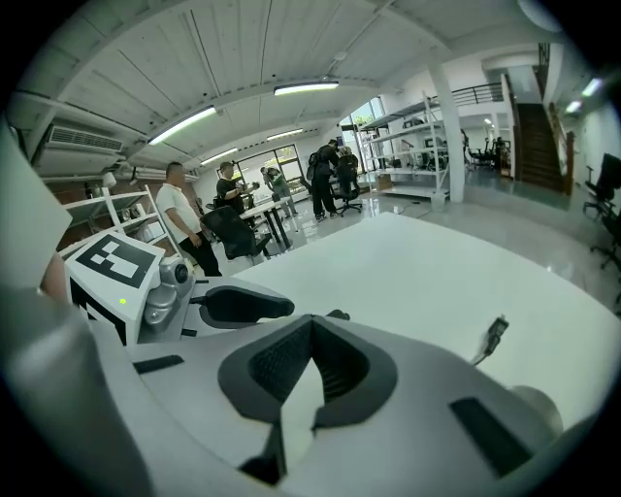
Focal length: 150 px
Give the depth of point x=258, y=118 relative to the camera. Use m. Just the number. 2.92
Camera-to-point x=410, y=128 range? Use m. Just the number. 1.88
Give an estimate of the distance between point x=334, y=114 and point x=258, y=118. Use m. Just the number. 2.34
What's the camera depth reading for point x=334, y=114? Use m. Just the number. 3.65
